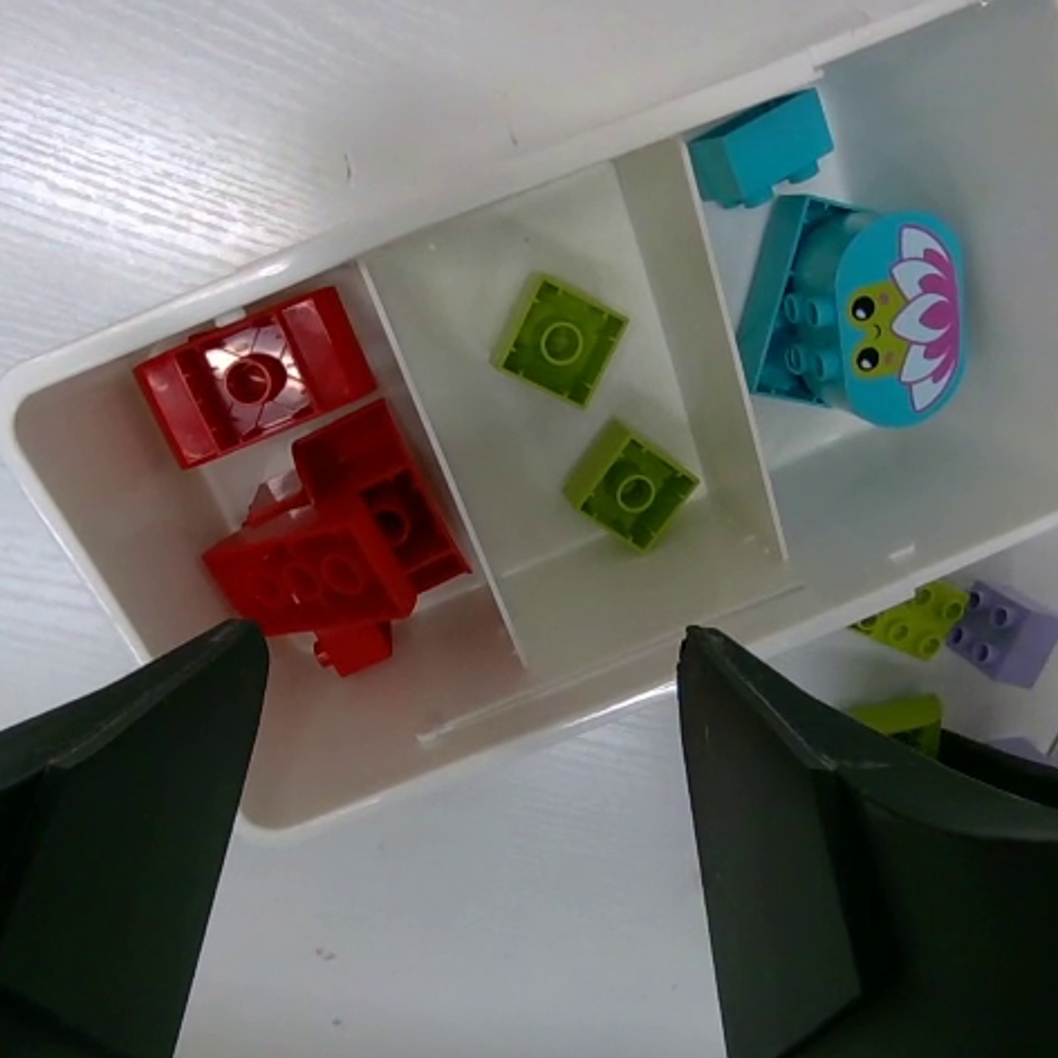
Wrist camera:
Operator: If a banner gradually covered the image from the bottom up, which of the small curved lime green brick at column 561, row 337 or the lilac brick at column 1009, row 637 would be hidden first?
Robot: The lilac brick
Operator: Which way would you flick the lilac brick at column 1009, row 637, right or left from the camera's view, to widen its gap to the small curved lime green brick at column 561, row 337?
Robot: Right
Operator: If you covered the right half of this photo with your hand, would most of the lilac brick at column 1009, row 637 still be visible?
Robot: No
